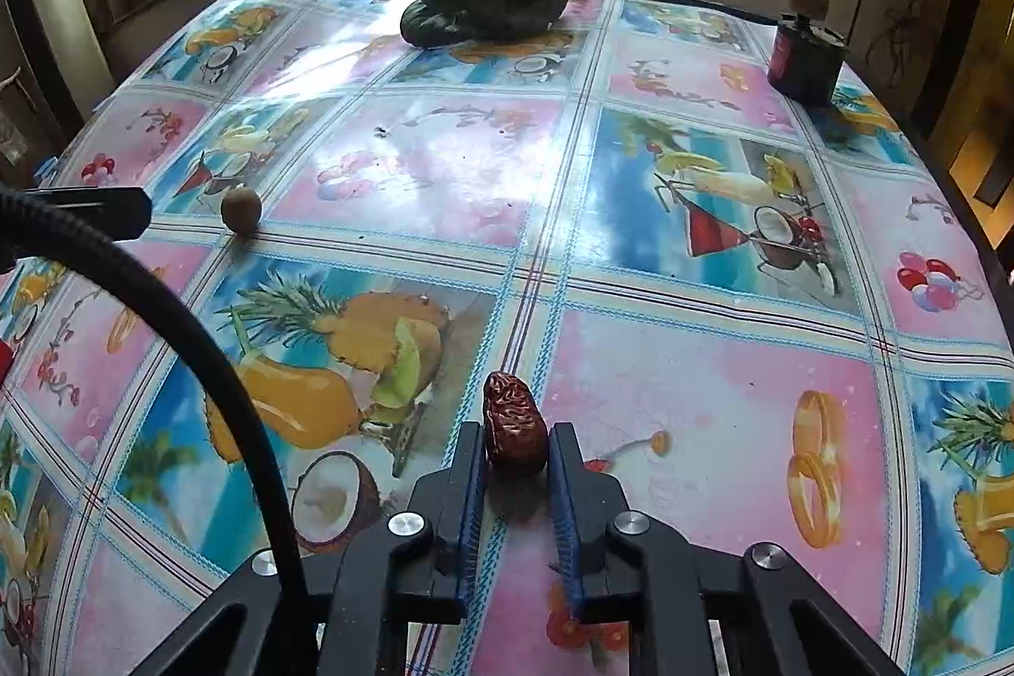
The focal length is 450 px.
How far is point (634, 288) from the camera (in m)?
0.161
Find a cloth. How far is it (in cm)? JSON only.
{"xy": [709, 361], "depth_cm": 14.1}
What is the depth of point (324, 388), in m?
0.145
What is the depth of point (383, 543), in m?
0.073
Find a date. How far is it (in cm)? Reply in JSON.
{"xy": [512, 423], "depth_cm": 12.1}
